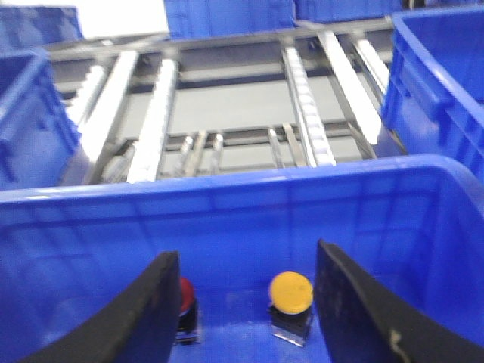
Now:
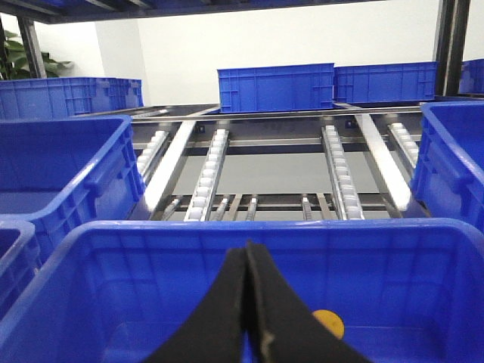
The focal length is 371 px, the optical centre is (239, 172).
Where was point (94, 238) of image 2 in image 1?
[0, 214]
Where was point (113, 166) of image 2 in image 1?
[31, 116]
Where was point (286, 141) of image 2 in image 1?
[244, 70]
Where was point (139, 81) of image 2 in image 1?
[74, 9]
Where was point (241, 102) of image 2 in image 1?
[192, 27]
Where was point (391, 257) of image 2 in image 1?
[363, 204]
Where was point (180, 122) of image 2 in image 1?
[118, 54]
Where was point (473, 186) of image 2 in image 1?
[454, 111]
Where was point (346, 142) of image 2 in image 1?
[310, 66]
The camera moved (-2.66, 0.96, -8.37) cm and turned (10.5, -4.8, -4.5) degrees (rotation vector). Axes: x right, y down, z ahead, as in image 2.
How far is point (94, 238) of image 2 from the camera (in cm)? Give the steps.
In image 1: (0, 214)
Lens distortion: small
With the camera's turn undone = (0, 214) rotated by (-10.5, 4.8, 4.5) degrees = (30, 263)
Parallax in x = 30 - 94 = -64 px
Pixels from centre = 30 - 239 = -209 px
Depth = (focal length · move right - pixels from centre · move ahead) / parallax = (371 · (-2.66) - (-209) · (-8.37)) / (-64) = (-986.86 - 1749.33) / (-64) = -2736.19 / (-64) = 42.8 cm
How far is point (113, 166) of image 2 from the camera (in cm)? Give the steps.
In image 1: (31, 116)
Lens distortion: small
With the camera's turn undone = (31, 116) rotated by (-10.5, 4.8, 4.5) degrees = (75, 171)
Parallax in x = 75 - 113 = -38 px
Pixels from centre = 75 - 239 = -164 px
Depth = (focal length · move right - pixels from centre · move ahead) / parallax = (371 · (-2.66) - (-164) · (-8.37)) / (-38) = (-986.86 - 1372.68) / (-38) = -2359.54 / (-38) = 62.1 cm
